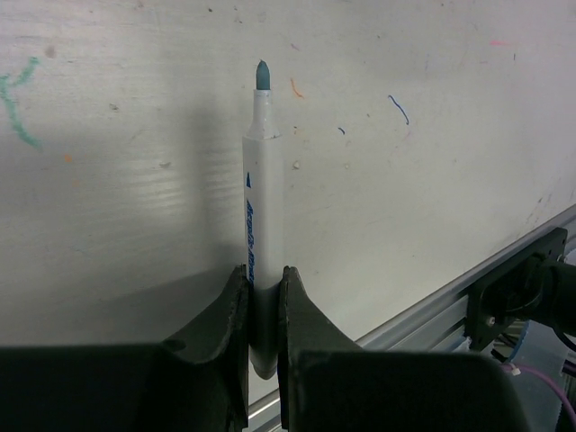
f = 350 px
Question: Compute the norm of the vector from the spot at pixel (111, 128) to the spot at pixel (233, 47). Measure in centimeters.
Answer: 5.2 centimeters

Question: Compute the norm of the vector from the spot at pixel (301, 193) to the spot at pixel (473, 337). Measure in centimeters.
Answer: 24.1 centimeters

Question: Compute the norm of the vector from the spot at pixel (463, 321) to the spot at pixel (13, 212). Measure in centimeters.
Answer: 32.2 centimeters

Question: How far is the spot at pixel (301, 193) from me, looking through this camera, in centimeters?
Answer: 16.3 centimeters

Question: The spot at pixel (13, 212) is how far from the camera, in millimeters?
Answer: 100 millimeters

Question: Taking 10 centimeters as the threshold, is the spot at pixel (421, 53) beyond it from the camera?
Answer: yes

